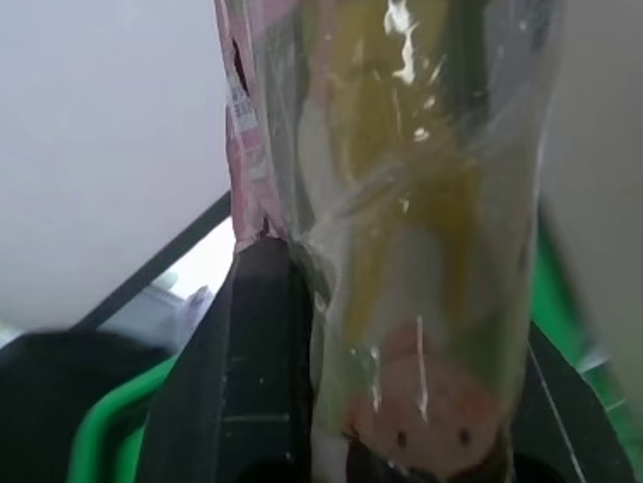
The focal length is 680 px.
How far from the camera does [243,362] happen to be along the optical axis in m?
0.065

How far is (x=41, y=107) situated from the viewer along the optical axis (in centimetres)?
74.2

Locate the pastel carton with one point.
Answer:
(399, 134)

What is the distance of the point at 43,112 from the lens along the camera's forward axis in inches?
29.41

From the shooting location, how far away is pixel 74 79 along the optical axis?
72.6 centimetres

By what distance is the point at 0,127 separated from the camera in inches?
29.58

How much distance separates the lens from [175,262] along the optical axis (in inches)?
37.27
